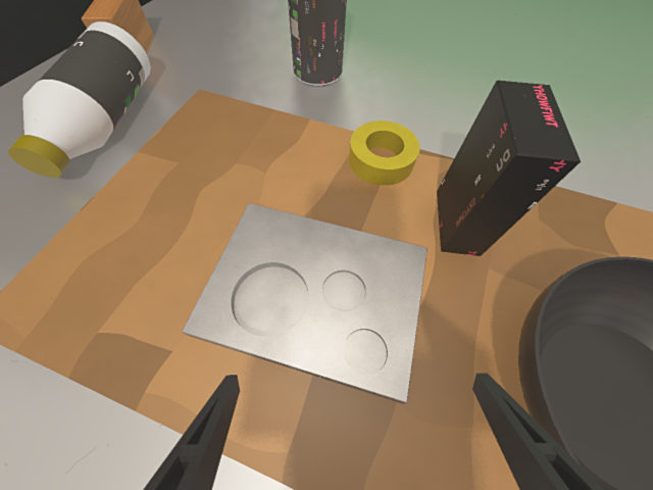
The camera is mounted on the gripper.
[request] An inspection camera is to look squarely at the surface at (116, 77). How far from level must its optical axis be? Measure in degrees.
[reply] approximately 20 deg
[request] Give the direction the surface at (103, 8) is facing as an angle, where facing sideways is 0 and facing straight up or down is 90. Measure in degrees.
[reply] approximately 90 deg
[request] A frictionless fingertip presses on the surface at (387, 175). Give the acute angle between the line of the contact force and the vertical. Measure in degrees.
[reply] approximately 90 deg
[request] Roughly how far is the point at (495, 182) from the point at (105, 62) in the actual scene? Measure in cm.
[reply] approximately 31cm
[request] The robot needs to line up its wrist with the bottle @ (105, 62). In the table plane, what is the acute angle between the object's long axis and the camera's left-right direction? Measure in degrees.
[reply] approximately 86 deg
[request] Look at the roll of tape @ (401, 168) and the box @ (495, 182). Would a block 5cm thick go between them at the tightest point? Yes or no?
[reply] no
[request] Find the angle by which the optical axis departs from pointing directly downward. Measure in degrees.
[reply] approximately 29 deg
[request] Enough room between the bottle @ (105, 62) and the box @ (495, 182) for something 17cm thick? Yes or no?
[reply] yes
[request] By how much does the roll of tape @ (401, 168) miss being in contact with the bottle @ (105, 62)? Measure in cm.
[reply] approximately 20cm
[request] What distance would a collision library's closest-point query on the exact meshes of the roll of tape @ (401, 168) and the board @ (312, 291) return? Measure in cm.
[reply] approximately 6cm
